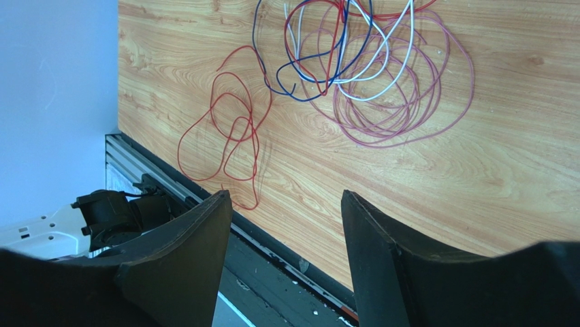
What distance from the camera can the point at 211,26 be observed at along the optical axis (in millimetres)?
415

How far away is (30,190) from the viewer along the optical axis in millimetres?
665

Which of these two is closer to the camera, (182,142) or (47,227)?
(47,227)

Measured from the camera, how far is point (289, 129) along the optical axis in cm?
35.1

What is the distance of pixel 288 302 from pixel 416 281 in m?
0.37

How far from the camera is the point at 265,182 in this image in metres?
0.39

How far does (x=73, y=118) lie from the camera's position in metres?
0.66

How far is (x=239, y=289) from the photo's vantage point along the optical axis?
1.483 feet

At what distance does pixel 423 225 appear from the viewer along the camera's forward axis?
26.8 centimetres

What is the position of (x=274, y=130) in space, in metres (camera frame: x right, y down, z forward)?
(-0.015, -0.039, 0.368)

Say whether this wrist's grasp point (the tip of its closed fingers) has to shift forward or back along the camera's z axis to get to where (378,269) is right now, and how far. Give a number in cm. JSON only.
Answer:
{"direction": "back", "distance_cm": 6.2}

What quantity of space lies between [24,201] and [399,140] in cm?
82.0

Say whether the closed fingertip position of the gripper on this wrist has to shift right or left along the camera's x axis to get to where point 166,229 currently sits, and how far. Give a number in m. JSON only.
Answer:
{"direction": "left", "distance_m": 0.038}

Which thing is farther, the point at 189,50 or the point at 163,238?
the point at 189,50

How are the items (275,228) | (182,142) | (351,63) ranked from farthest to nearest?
(182,142) > (275,228) > (351,63)

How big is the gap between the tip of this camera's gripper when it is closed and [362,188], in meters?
0.17

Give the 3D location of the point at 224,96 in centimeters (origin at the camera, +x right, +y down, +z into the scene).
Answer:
(-8.8, -9.3, 41.9)

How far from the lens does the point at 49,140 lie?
0.64 meters

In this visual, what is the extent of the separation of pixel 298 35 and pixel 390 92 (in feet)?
0.41

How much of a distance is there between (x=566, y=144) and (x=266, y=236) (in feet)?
1.10

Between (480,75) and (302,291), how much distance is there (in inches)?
12.02

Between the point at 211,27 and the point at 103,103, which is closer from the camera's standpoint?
the point at 211,27

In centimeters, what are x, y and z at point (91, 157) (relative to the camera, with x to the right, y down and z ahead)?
(-48.1, -0.9, 71.8)

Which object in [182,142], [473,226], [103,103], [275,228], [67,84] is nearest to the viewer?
[473,226]

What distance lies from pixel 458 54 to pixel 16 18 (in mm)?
714

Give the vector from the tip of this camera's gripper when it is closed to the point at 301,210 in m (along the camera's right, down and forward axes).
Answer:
(0.020, 0.043, 0.209)

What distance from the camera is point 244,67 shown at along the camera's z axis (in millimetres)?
384
